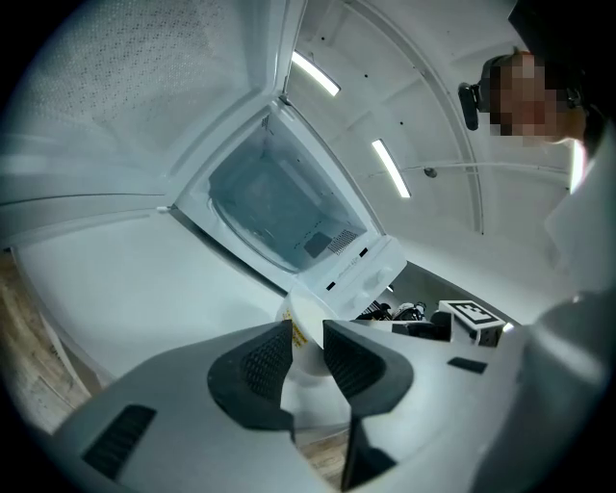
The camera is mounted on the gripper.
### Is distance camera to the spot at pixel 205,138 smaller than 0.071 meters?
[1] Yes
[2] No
2

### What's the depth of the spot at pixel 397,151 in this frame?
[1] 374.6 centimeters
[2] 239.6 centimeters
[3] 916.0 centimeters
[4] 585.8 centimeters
2

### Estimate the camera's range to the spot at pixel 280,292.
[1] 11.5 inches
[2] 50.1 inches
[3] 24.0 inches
1

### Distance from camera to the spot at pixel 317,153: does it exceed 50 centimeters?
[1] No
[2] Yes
1

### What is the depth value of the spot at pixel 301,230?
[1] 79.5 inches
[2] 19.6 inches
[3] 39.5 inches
2

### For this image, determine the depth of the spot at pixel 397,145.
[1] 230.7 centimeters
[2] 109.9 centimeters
1

